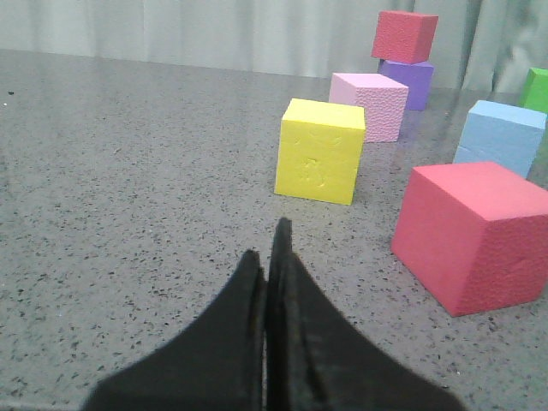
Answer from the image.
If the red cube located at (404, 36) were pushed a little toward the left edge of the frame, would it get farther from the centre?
No.
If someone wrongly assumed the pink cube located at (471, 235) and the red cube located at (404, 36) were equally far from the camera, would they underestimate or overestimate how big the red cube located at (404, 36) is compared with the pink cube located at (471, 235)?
Underestimate.
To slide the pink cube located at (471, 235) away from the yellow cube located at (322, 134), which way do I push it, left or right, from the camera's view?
Right.
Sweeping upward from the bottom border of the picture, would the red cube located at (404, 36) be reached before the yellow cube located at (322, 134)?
No.
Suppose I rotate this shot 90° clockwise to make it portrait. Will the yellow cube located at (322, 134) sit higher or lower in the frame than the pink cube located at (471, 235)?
Higher.
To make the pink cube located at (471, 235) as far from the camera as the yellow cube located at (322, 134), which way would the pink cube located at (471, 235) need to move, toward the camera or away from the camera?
Away from the camera.
